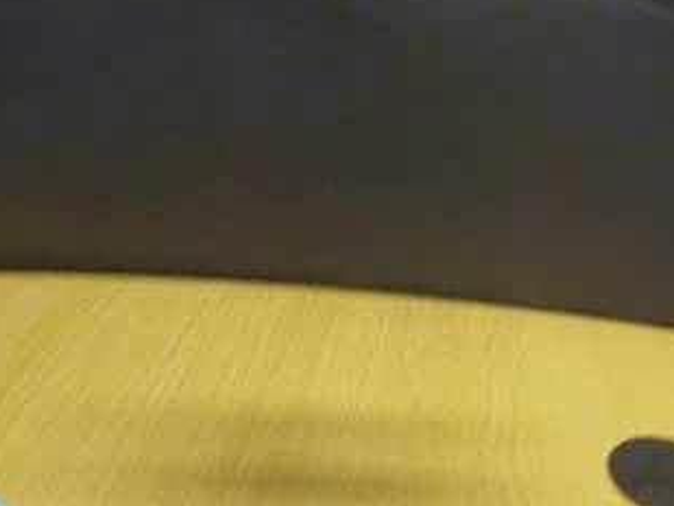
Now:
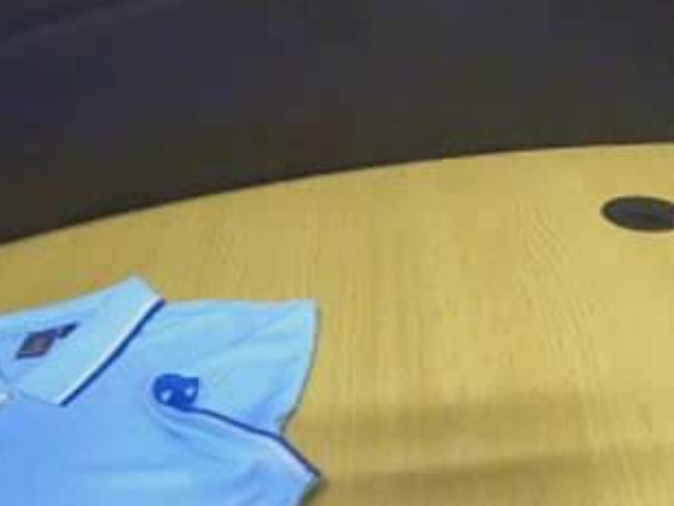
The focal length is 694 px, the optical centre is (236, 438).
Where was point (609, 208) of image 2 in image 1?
[623, 455]
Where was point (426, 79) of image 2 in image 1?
[421, 182]
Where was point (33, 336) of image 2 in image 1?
out of view
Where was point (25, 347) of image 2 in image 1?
out of view
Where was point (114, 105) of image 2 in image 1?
out of view
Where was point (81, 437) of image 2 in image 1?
out of view
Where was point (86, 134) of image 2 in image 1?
out of view
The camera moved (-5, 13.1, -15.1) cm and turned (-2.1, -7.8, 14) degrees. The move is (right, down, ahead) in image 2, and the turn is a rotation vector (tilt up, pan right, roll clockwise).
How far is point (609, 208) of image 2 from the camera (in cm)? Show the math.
In image 1: (623, 455)
Lens distortion: too large to triangulate
Depth by eye ≈ 41.5 cm
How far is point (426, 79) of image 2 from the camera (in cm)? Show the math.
In image 1: (421, 182)
Lens distortion: too large to triangulate
Depth by eye ≈ 45.9 cm
